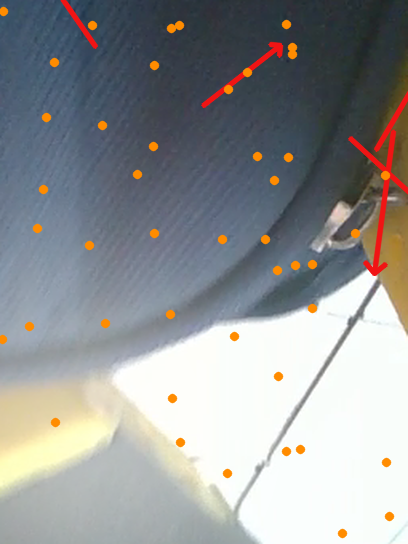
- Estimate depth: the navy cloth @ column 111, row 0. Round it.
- 7 cm
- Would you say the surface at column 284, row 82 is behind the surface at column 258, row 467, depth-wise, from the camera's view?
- no
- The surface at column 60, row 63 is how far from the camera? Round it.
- 7 cm
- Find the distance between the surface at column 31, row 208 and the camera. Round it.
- 8 cm
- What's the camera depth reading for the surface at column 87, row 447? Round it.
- 10 cm
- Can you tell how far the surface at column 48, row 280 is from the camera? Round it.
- 8 cm
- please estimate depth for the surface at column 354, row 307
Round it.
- 25 cm
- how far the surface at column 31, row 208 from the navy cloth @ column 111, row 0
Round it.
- 3 cm
